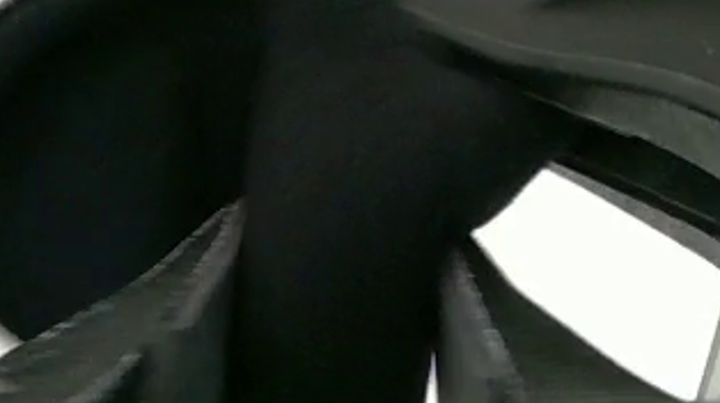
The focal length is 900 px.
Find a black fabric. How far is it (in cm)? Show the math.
Pixel: (388, 152)
Edges: (245, 174), (510, 197)
Size in the image = √((510 - 245)² + (197 - 174)²) = 266 px
Real size ≈ 3.9 cm
Depth = focal length × real size / size in the image = 900 × 3.9 / 266 = 13.2 cm
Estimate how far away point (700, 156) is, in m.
0.107
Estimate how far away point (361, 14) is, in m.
0.138
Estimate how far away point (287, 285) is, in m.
0.123
